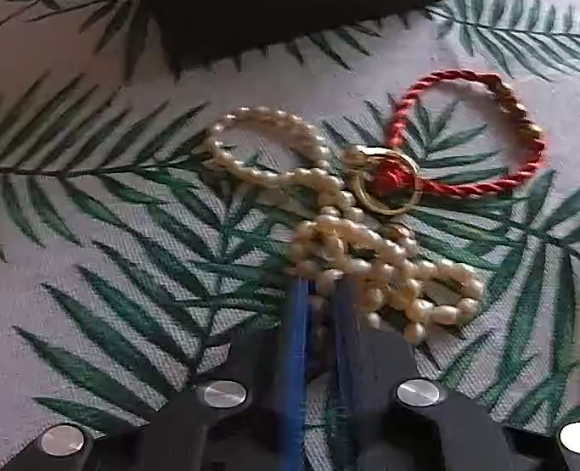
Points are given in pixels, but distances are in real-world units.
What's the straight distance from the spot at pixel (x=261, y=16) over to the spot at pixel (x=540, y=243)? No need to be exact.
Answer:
123 mm.
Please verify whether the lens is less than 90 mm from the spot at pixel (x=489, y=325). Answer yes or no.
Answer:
No.
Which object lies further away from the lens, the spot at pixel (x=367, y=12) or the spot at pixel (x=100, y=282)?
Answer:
The spot at pixel (x=367, y=12).
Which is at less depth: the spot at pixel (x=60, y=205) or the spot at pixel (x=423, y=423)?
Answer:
The spot at pixel (x=423, y=423).
